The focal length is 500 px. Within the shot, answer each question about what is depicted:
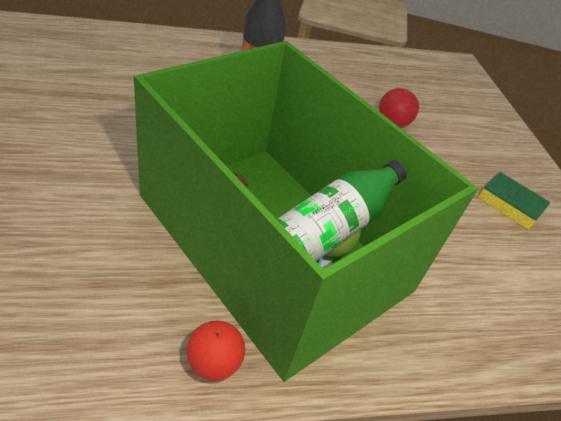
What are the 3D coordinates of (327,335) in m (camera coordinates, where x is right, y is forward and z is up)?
(0.058, 0.611, -0.153)

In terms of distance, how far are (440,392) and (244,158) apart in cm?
50.0

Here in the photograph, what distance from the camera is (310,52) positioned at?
1230 mm

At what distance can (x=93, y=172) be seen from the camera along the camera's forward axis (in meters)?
0.824

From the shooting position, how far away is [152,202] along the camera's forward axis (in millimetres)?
771

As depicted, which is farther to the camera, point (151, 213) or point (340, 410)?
point (151, 213)

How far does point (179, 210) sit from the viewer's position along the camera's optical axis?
69.3cm

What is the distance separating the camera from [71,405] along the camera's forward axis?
566 mm

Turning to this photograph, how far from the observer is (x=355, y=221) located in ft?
1.929

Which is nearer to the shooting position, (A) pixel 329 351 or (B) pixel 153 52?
(A) pixel 329 351

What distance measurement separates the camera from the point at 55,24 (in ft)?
3.689

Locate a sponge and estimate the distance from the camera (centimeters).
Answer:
(514, 200), 90.9 centimeters

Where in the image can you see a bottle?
(341, 208)

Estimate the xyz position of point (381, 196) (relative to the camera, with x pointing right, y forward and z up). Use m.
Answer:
(0.122, 0.603, 0.017)

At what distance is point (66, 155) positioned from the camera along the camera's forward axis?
33.15 inches

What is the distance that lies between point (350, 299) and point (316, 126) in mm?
322

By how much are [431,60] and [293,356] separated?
0.999 meters

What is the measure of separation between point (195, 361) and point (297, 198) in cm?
36.6

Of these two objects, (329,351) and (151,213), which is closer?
(329,351)
